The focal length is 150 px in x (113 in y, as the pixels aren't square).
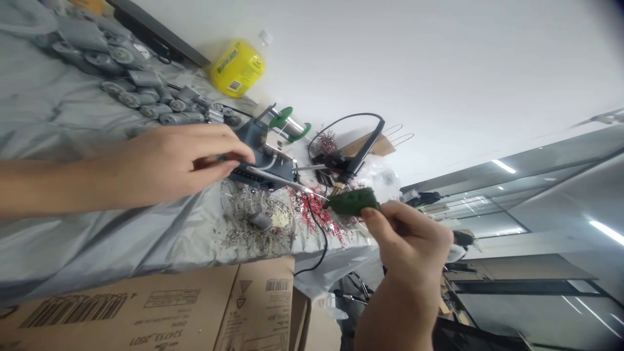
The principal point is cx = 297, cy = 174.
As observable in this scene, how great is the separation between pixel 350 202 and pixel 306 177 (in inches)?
12.30

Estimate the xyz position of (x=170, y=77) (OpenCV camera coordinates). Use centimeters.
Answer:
(-24.6, -24.8, 29.7)

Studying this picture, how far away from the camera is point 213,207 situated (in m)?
0.217

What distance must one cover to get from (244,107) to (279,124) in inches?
8.48

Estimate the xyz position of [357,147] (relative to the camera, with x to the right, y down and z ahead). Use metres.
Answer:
(0.275, -0.166, 0.720)

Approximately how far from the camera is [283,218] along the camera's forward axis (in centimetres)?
30.3

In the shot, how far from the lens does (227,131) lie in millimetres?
161

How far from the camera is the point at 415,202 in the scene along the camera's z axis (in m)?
1.683

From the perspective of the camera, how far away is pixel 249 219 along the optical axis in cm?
24.5

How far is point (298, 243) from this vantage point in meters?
0.287

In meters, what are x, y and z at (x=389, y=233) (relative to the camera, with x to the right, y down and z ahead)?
(0.092, 0.078, 0.156)

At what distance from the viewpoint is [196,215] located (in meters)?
0.195

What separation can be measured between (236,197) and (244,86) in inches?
15.85

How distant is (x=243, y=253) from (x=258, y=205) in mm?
94

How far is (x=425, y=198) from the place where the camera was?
1.630 m

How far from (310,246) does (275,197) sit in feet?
0.473

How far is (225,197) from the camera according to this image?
0.789 feet
